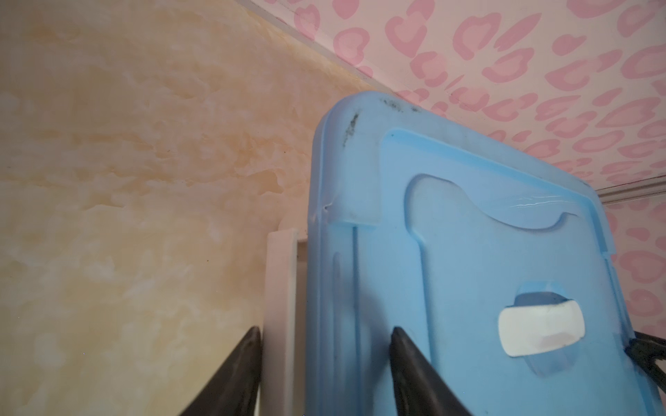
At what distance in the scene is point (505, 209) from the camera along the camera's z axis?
0.155 meters

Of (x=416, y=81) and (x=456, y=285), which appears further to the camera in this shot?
(x=416, y=81)

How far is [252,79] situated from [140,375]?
308 mm

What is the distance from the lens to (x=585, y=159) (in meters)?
0.540

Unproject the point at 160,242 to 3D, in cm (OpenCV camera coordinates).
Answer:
(-15.2, 3.1, 21.7)

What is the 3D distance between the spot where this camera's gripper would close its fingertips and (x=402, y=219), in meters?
0.063

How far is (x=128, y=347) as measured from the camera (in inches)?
7.53

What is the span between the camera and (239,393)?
2.71 inches

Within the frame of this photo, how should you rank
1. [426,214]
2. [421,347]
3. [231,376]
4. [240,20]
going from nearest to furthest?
1. [231,376]
2. [421,347]
3. [426,214]
4. [240,20]

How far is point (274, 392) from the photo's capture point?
0.252 feet

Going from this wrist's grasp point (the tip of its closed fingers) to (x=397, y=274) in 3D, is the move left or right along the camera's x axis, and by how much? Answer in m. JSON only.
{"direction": "right", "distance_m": 0.032}

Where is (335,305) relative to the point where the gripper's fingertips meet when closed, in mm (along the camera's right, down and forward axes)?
(5, -19, -13)

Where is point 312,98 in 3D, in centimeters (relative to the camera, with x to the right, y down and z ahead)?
(-1.8, -14.6, 33.5)

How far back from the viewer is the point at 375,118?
0.376ft

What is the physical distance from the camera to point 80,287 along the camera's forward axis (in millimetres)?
187

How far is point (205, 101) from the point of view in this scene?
26.5 cm

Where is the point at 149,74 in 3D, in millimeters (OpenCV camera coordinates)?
(-184, -131, 245)

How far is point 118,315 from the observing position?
19.3 centimetres

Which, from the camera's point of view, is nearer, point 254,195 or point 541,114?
point 254,195

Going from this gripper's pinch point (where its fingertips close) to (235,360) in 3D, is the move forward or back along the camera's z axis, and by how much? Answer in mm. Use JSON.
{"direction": "back", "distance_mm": 19}

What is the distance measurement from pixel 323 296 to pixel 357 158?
0.182 feet

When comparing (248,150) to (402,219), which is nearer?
(402,219)

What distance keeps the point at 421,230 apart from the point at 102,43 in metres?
0.336

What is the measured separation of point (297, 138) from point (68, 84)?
0.723ft

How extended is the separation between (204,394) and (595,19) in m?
0.542

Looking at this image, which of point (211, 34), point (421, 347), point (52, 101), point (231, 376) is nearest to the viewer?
point (231, 376)

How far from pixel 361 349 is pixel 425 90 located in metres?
0.473
